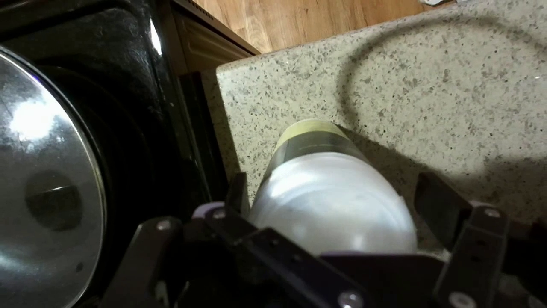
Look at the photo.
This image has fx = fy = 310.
> please estimate depth for pixel (x=463, y=49)
Use centimetres.
~31.8 centimetres
> Is pixel (x=452, y=291) or pixel (x=199, y=172) the nearer one?
pixel (x=452, y=291)
> Determine whether pixel (x=439, y=93) is located at a distance greater than 22 centimetres from the camera. (yes/no)
yes
> What's the depth of pixel (x=25, y=244) in this frame (centimetres)?
~33.0 centimetres
> Out of pixel (x=40, y=64) and pixel (x=81, y=122), which one is the farther away?
pixel (x=40, y=64)
